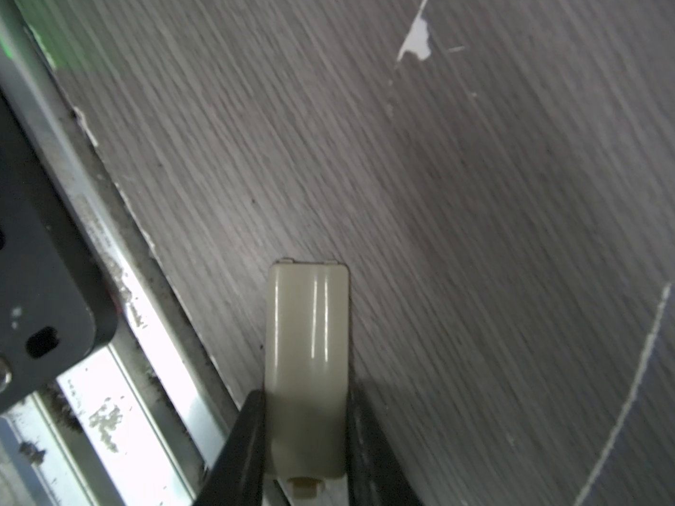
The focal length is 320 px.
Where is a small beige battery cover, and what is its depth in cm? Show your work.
Pixel: (308, 288)
Edges: (265, 378), (348, 381)
Size in the image = sqrt((348 - 265)**2 + (381 - 378)**2) = 83 px
Actual size ~ 2.3 cm
Distance from the camera = focal length * actual size / size in the image = 320 * 2.3 / 83 = 8.9 cm
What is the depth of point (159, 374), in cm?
10.1
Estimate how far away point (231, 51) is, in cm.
9.7
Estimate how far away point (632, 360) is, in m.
0.092
